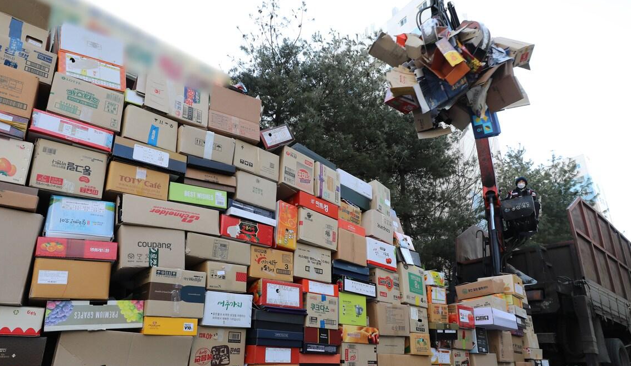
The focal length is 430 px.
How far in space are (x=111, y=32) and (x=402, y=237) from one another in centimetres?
379

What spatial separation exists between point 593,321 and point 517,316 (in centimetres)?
94

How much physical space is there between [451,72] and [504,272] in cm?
320

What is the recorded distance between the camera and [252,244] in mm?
3645

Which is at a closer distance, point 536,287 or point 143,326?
point 143,326

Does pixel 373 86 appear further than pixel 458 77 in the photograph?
Yes

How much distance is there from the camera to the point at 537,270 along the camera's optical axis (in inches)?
256

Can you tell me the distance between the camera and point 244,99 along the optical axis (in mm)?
4174

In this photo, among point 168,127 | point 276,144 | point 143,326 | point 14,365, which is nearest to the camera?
point 14,365

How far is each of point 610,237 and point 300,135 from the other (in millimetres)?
5759

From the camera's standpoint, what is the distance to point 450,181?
9612 millimetres

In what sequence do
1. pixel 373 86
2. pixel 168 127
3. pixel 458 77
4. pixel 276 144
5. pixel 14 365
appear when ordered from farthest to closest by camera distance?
pixel 373 86
pixel 458 77
pixel 276 144
pixel 168 127
pixel 14 365

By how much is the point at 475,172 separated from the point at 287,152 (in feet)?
23.6

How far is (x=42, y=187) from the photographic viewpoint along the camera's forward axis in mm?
2783

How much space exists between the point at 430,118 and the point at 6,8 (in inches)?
189

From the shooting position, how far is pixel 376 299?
441 cm

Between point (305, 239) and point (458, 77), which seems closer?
point (305, 239)

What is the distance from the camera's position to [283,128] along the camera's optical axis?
4.35 m

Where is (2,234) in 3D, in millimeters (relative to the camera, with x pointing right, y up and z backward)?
(-1899, -312, -2526)

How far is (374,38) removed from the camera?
361 inches

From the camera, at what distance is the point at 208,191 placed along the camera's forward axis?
11.6ft

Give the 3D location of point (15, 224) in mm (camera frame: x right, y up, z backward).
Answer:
(-1862, -258, -2592)

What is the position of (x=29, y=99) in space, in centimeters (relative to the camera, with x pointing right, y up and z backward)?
(-198, 58, -292)
